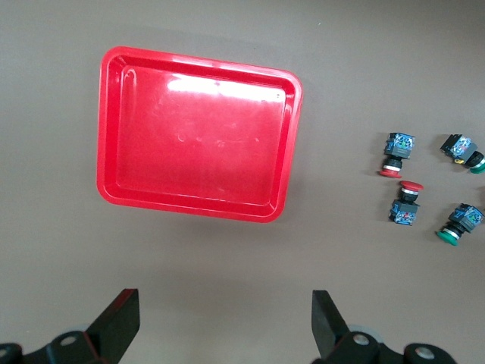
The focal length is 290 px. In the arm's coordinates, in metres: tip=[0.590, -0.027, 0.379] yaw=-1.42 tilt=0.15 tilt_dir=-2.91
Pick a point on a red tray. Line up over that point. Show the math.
Red tray: at (197, 133)
Where the gripper would land: (236, 169)
Error right in the image ≈ -0.067 m
Error up in the image ≈ 0.067 m
Image right, in the arm's axes = (cos(yaw), sin(yaw)) = (cos(-1.42), sin(-1.42)) = (0.150, -0.989)
Image up, in the arm's axes = (-sin(yaw), cos(yaw)) = (0.989, 0.150)
Move = error right × image right + error up × image up = -0.067 × (0.150, -0.989) + 0.067 × (0.989, 0.150) = (0.056, 0.076) m
Target = tip + move = (0.590, -0.027) + (0.056, 0.076) = (0.646, 0.049) m
Length of the move = √(0.056² + 0.076²) = 0.094 m
Already lined up (within 0.02 m)? 0.094 ≥ 0.02, so no
